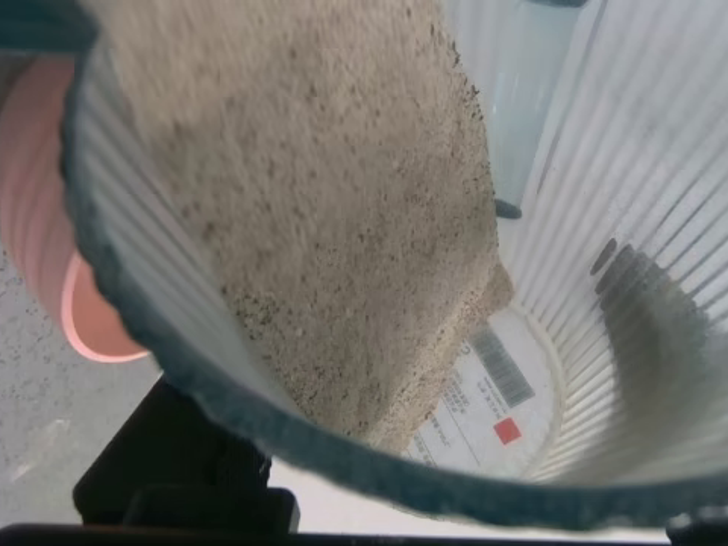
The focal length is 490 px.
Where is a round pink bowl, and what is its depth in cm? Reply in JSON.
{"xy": [34, 197], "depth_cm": 13.3}
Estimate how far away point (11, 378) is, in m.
0.267
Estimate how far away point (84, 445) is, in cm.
41.4
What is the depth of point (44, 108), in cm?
13.4
